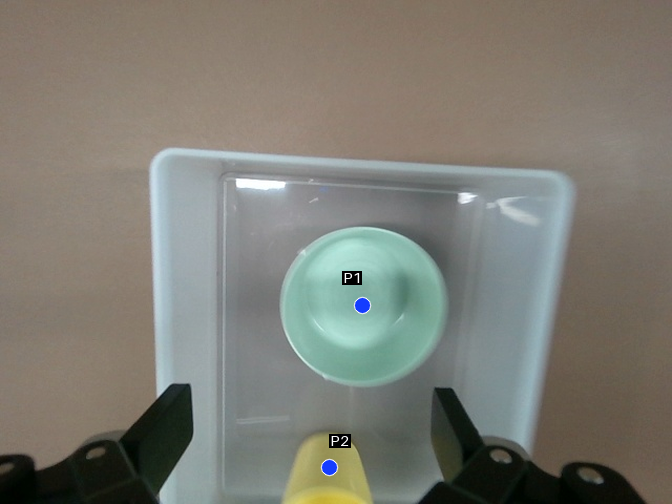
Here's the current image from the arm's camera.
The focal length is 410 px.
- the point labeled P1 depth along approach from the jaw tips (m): 0.185
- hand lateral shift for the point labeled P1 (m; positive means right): 0.030
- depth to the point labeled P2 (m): 0.314
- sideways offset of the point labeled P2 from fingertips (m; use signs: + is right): 0.002
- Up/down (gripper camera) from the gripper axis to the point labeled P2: down
